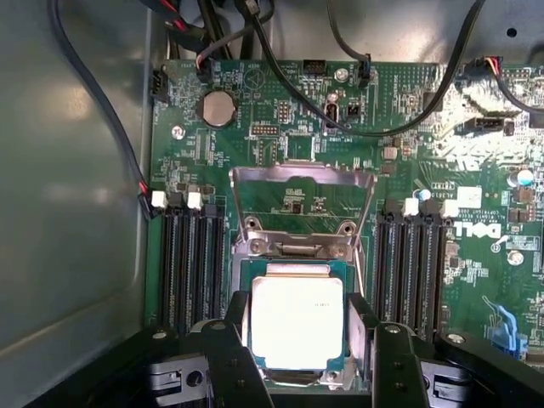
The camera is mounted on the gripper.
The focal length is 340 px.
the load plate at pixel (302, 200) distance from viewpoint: 0.19 m
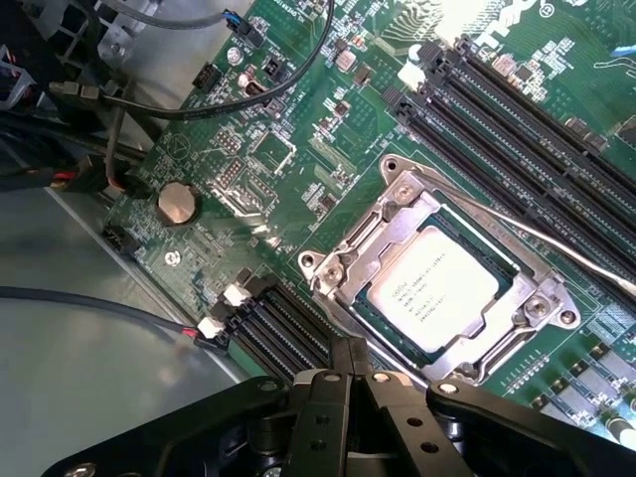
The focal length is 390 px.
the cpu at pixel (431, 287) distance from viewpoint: 0.16 m
